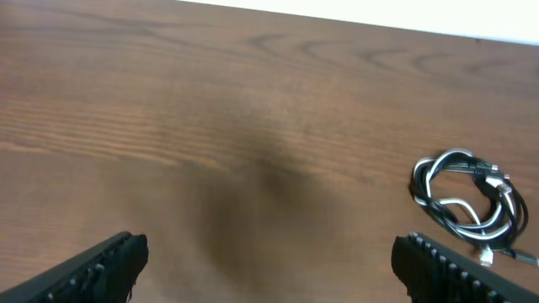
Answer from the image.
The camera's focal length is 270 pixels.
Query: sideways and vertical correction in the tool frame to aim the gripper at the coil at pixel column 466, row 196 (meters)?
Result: 0.254 m to the right, then 0.135 m down
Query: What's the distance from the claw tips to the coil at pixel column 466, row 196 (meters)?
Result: 0.363 m
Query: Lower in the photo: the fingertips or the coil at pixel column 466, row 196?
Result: the fingertips
